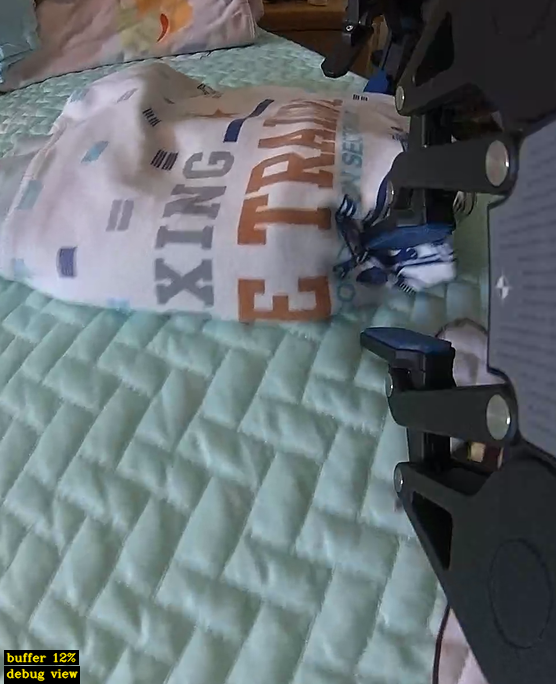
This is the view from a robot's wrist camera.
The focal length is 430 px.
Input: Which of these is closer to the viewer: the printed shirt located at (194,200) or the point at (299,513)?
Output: the point at (299,513)
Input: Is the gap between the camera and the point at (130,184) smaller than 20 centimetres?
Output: yes
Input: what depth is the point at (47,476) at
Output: 12.6 centimetres
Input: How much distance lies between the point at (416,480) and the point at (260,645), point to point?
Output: 6.5 centimetres
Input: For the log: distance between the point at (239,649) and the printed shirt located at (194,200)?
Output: 15.4 centimetres
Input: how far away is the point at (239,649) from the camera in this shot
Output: 9.8 centimetres
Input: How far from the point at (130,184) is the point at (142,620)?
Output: 15.9 centimetres
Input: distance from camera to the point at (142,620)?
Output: 10.1 centimetres
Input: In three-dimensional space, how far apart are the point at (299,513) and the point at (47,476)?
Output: 8.3 centimetres
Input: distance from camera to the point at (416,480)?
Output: 8.9 centimetres
